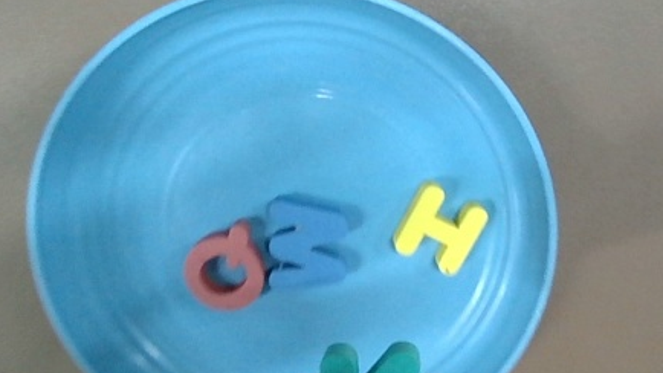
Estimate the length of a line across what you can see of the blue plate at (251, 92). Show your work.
Actual span ~ 19.3 cm
Edge pixels: (29, 246), (548, 172)
Span in the image = sqrt((548 - 29)**2 + (246 - 172)**2) = 524 px
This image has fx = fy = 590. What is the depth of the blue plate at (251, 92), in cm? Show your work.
Depth = focal length * actual span / span in the image = 590 * 19.3 / 524 = 21.7 cm
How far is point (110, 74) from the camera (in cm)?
20.6
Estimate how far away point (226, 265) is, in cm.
24.4
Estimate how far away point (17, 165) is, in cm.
23.5
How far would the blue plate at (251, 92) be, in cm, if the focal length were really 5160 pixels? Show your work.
Depth = focal length * actual span / span in the image = 5160 * 19.3 / 524 = 190.1 cm
